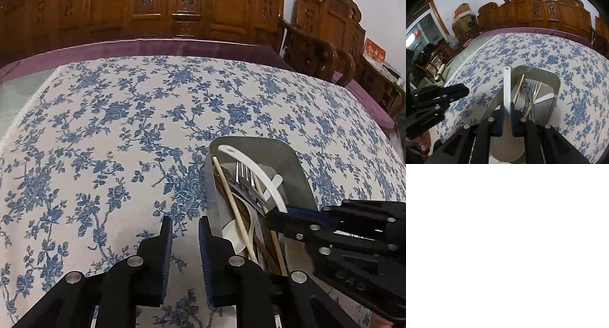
Question: Tell me the distance between the camera and the tray @ (x=285, y=153).
Answer: The depth of the tray @ (x=285, y=153) is 27.0 cm.

Question: Tell me the distance between the camera and point (x=346, y=230).
Answer: The depth of point (x=346, y=230) is 13.5 cm.

Question: Tell me the distance between the camera and point (x=106, y=166).
Answer: The depth of point (x=106, y=166) is 26.3 cm.

Question: Tell me the distance between the camera and the blue floral tablecloth @ (x=120, y=146).
Answer: The depth of the blue floral tablecloth @ (x=120, y=146) is 29.0 cm.

Question: Tell me the distance between the camera and point (x=185, y=172).
Answer: The depth of point (x=185, y=172) is 27.7 cm.

Question: Tell me the distance between the camera and point (x=77, y=34).
Answer: The depth of point (x=77, y=34) is 85.6 cm.

